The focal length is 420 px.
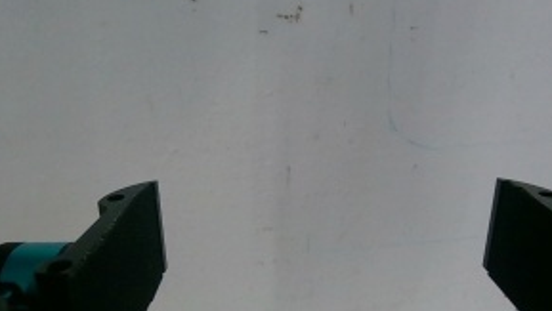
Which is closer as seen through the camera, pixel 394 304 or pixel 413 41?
pixel 413 41

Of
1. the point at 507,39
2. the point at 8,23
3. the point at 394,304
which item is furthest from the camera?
the point at 394,304

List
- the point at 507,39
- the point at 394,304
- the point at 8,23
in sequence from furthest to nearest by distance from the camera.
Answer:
the point at 394,304
the point at 507,39
the point at 8,23

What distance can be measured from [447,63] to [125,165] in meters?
0.206

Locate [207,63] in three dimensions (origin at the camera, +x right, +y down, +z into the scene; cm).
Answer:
(-3.9, -5.2, 24.0)

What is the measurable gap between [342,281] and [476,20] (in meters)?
0.194

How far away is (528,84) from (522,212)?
214 mm

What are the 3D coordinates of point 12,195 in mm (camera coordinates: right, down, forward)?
(-161, 25, 252)

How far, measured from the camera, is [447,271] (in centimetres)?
30.8

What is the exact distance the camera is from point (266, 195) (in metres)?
0.270

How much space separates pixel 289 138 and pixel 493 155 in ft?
0.465

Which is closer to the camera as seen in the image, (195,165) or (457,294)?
(195,165)

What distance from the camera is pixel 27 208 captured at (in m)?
0.256

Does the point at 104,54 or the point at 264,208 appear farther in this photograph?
the point at 264,208

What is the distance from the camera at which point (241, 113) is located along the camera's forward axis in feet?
0.825

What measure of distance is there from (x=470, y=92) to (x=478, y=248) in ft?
0.395

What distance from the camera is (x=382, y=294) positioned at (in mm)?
308

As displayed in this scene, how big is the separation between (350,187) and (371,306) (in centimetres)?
10.3

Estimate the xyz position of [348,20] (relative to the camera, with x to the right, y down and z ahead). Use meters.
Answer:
(0.041, -0.077, 0.241)

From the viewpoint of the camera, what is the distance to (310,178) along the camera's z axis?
10.62 inches

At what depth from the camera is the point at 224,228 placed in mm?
275

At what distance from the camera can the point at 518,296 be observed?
0.297 feet

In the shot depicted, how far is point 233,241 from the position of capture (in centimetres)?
27.9
